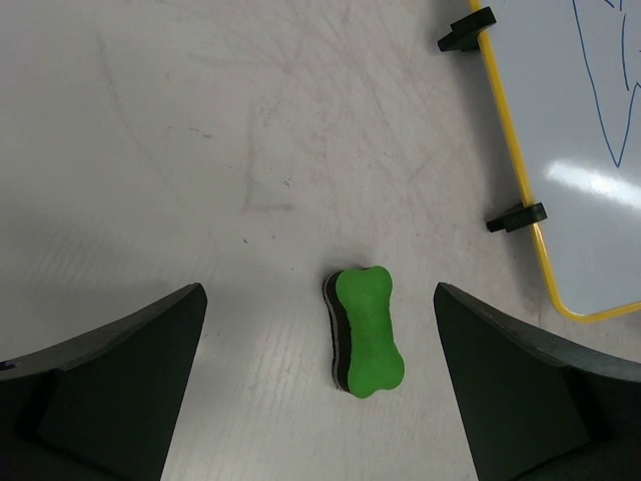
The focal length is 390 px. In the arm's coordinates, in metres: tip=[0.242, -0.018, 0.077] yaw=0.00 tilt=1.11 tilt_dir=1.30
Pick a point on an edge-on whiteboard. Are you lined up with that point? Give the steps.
Edge-on whiteboard: at (566, 54)
Spot straight below the gripper: (259, 297)
Offset right in the image ~ 0.202 m
Offset up in the image ~ 0.171 m
Image right, in the arm's axes = (cos(yaw), sin(yaw)) = (cos(0.00), sin(0.00)) = (1.000, 0.000)
Image up, in the arm's axes = (-sin(yaw), cos(yaw)) = (0.000, 1.000)
Move = offset right * image right + offset up * image up = 0.202 * (1.000, 0.000) + 0.171 * (0.000, 1.000) = (0.202, 0.171) m
New position = tip + move = (0.242, -0.018) + (0.202, 0.171) = (0.444, 0.153) m
Length of the move = sqrt(0.202**2 + 0.171**2) = 0.265 m
Lined up (within 0.02 m)? 0.265 >= 0.02, so no
